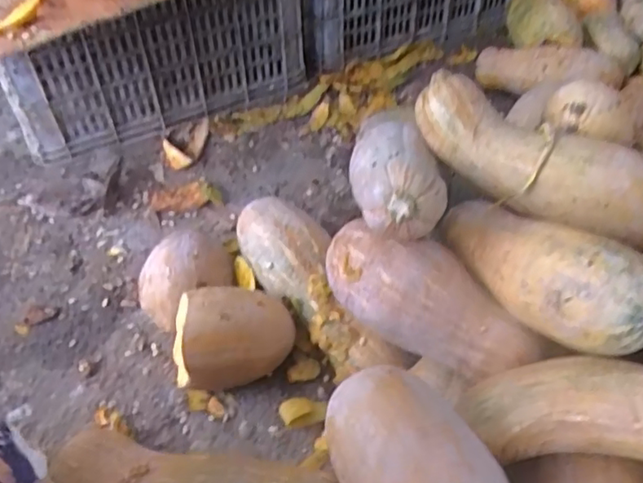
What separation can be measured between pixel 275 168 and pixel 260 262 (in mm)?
298

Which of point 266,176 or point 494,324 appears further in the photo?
point 266,176

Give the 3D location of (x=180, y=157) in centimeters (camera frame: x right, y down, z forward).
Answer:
(-24.4, -14.5, 105.3)

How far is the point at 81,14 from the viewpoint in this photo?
2.583 feet

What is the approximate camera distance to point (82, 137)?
3.418 ft

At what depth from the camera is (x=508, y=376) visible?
0.587 m

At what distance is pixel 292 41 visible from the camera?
43.84 inches

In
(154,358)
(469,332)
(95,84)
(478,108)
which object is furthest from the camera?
(95,84)

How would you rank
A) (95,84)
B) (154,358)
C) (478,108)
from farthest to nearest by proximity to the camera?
(95,84), (154,358), (478,108)

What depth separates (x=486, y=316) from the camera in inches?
25.74

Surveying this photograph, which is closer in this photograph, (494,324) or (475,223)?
(494,324)

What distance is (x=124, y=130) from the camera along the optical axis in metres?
1.079

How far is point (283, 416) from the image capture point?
74.7cm

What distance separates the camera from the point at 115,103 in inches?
40.92

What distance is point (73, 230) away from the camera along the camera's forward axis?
3.182 feet

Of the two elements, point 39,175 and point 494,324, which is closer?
point 494,324

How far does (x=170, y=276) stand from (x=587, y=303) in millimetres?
525

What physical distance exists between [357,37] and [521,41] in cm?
31.3

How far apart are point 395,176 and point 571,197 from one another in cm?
21.0

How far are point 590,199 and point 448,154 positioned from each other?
0.560ft

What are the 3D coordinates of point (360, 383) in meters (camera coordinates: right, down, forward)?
(0.035, 0.127, 0.541)

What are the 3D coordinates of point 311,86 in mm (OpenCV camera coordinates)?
(-19, -297, 1162)

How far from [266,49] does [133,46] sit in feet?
0.744
